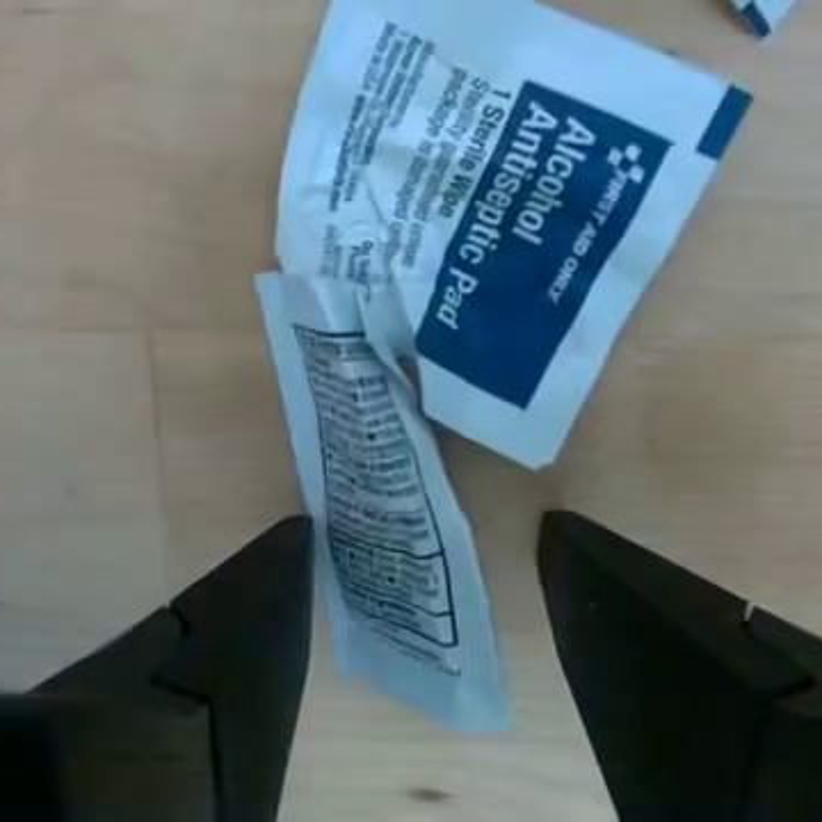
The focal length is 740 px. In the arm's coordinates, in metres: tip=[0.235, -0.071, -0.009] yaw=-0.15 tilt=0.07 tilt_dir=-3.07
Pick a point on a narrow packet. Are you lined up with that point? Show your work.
Narrow packet: at (387, 514)
Going straight down, the gripper lands at: (424, 541)
Gap right in the image ≈ -0.005 m
Gap up in the image ≈ 0.007 m
Image right, in the arm's axes = (cos(yaw), sin(yaw)) = (cos(-0.15), sin(-0.15)) = (0.989, -0.149)
Image up, in the arm's axes = (-sin(yaw), cos(yaw)) = (0.149, 0.989)
Move = gap right × image right + gap up × image up = -0.005 × (0.989, -0.149) + 0.007 × (0.149, 0.989) = (-0.004, 0.008) m
Target = tip + move = (0.235, -0.071) + (-0.004, 0.008) = (0.231, -0.063) m
Length of the move = √((-0.004)² + 0.008²) = 0.009 m
Lined up (within 0.02 m)? 0.009 < 0.02, so yes
